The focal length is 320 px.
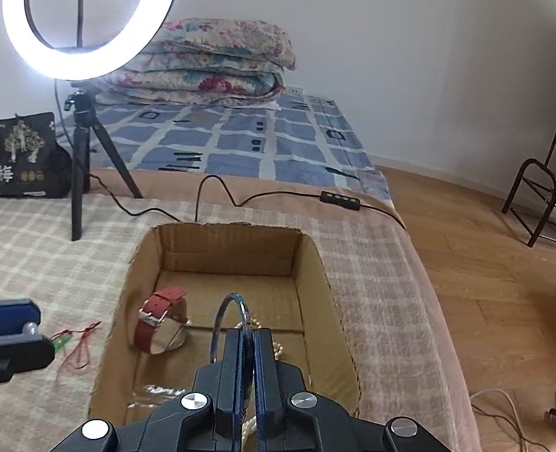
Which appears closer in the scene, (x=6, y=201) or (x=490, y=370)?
(x=6, y=201)

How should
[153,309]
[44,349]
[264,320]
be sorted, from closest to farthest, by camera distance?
[44,349], [153,309], [264,320]

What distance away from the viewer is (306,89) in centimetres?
146.3

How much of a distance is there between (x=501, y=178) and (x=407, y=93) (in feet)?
2.69

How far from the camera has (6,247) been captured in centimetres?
32.7

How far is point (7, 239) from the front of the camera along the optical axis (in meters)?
0.34

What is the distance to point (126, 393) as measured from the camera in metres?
0.20

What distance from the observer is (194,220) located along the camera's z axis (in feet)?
1.42

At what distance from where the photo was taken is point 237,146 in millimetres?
744

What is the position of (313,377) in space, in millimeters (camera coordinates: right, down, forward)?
(33, 128, 252)

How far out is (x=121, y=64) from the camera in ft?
1.01

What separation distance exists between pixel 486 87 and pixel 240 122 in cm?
138.4

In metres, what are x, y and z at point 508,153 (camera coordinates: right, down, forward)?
(1.379, -0.460, 1.519)

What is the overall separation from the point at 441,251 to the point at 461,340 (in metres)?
0.41

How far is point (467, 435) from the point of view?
216 millimetres

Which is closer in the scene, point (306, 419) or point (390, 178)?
point (306, 419)

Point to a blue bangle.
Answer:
[222,320]

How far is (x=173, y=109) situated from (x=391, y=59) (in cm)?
105.4
